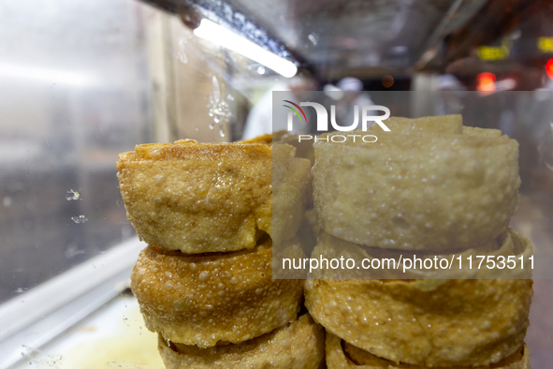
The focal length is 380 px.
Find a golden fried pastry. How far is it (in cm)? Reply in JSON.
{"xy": [425, 318], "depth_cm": 16.8}
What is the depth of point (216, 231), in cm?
18.5
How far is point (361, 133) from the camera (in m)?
0.169
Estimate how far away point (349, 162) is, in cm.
16.8
